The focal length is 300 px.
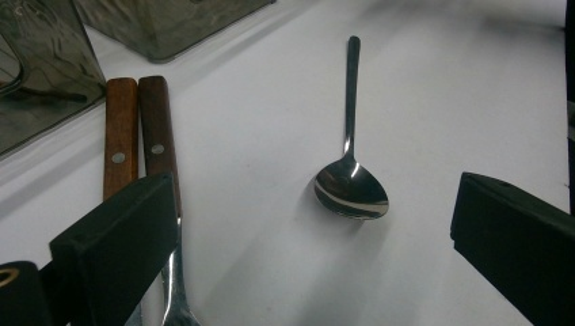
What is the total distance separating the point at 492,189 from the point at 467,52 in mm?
254

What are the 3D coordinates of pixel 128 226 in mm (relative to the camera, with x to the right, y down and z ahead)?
(-35, 14, 64)

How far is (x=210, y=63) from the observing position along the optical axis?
21.3 centimetres

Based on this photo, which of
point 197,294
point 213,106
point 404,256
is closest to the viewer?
point 197,294

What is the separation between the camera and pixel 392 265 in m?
0.137

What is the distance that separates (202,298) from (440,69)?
24.7 cm

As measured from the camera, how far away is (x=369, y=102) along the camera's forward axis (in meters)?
0.209

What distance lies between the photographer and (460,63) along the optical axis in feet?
0.848

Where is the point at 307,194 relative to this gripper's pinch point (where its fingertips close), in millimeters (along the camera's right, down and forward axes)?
(1, 9, 42)

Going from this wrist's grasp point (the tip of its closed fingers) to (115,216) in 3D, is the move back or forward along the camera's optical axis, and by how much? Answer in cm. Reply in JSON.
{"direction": "back", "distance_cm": 5.2}

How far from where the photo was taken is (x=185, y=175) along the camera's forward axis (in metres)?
0.153

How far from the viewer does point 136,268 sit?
6.7 cm

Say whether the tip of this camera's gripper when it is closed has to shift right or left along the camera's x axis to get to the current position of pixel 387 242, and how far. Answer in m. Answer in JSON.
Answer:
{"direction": "right", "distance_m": 0.039}

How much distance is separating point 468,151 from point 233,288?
0.549ft

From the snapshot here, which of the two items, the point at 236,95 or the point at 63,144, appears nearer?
the point at 63,144

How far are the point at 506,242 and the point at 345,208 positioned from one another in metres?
0.071

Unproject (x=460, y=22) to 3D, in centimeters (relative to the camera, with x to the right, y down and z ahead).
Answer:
(18.4, -15.0, 31.1)

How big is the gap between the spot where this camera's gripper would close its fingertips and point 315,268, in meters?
0.044

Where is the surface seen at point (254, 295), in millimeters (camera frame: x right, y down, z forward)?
(-14, 55, 122)

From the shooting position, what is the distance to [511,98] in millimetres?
235

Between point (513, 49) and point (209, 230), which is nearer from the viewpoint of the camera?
point (209, 230)

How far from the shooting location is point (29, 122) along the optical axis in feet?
0.479

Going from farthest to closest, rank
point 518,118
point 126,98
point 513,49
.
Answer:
point 513,49 > point 518,118 > point 126,98

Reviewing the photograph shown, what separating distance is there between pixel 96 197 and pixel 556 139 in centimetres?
29.5

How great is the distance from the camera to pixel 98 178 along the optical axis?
145mm

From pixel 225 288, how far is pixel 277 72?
0.152m

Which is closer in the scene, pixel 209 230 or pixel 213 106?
pixel 209 230
